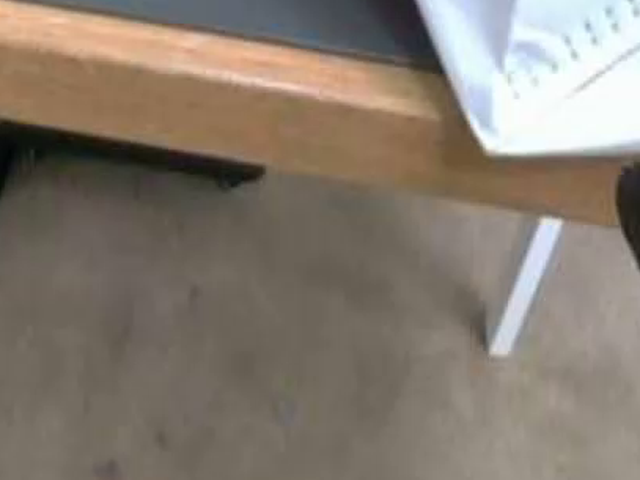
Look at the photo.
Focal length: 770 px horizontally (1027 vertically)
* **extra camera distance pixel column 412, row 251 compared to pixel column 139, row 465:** 0.298 metres
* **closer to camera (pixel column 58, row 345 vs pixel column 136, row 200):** pixel column 58, row 345
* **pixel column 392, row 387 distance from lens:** 1.108 metres
